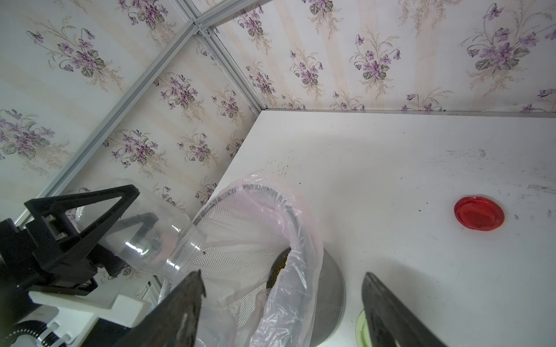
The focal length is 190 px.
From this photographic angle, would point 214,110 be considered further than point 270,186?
Yes

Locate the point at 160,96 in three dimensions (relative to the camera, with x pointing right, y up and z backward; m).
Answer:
(-0.395, 0.234, -0.642)

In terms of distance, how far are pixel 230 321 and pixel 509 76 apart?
2.291 ft

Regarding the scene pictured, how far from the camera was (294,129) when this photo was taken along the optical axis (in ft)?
2.416

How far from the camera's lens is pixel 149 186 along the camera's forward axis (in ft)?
2.200

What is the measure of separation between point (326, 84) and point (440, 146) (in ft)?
1.201

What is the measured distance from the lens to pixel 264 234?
413 mm

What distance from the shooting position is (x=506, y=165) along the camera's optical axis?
1.257 ft

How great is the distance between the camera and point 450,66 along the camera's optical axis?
0.444 m

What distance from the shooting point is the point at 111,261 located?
0.226 m

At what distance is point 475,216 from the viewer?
1.200 feet

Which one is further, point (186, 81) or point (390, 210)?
point (186, 81)

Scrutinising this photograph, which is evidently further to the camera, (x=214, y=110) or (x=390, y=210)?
(x=214, y=110)

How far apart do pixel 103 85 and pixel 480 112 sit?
965 millimetres

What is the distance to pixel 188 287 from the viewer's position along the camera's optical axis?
8.4 centimetres

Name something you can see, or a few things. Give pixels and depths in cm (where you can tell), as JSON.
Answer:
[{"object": "pink bag", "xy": [297, 240], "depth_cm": 22.0}, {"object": "clear jar", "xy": [141, 228]}]

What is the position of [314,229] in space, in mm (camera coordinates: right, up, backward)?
(44, -67, -245)

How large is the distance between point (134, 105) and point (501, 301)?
0.927 meters
